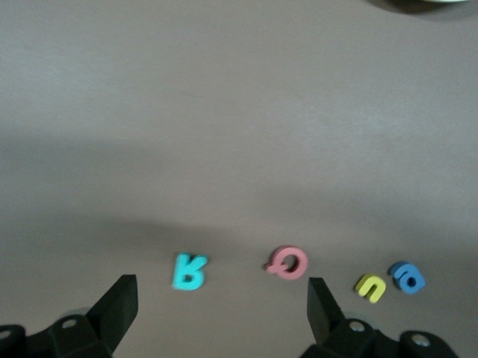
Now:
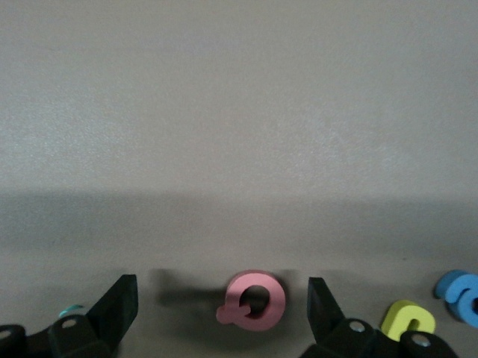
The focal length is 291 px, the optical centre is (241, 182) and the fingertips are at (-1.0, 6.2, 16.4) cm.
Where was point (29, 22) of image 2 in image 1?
[185, 76]
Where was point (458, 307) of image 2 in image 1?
[400, 281]
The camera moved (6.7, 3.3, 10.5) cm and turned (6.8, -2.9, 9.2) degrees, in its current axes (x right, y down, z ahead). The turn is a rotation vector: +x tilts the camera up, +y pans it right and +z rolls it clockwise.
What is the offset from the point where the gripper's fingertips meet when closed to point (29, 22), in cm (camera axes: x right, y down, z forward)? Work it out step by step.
Same point in image 1: (185, 76)
Lens distortion: small
With the camera's turn undone = (185, 76) rotated by (-6.8, 2.9, -9.2) degrees = (189, 123)
Shift in x = 189 - 29 = 160 px
Pixels from centre = 189 - 241 = -52 px
Depth = (focal length * move right - pixels from centre * move ahead) / shift = (291 * 6.7 - (-52) * 10.5) / 160 = (1949.7 - (-546)) / 160 = 2495.7 / 160 = 15.6 cm
Right of the camera: about -11.5 cm
Down from the camera: about -8.7 cm
Offset = (right, down, depth) - fingertips = (-11.5, -8.7, 15.6) - (-1.0, 6.2, 16.4) = (-10.5, -14.9, -0.8) cm
Between the fingers? no
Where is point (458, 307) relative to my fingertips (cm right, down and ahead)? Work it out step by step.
Same point in image 1: (400, 281)
Lens distortion: small, but there's too little parallax to triangulate reliably
Depth: about 16.0 cm
Right of the camera: about 12.1 cm
Down from the camera: about 7.0 cm
Offset = (right, down, depth) - fingertips = (12.1, 7.0, 16.0) - (-1.0, 6.2, 16.4) = (13.1, 0.8, -0.4) cm
Between the fingers? no
